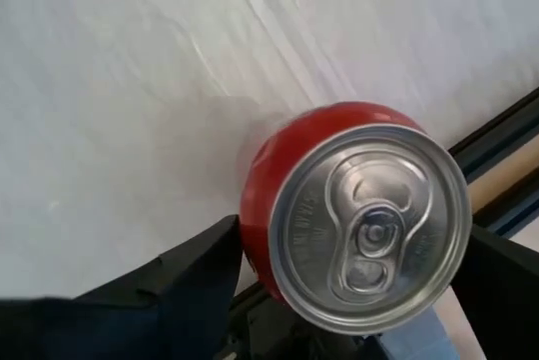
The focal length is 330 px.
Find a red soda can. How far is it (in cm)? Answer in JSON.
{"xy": [354, 213], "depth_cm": 7.7}
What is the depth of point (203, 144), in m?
0.182
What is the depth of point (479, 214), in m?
0.233
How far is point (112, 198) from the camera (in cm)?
17.6
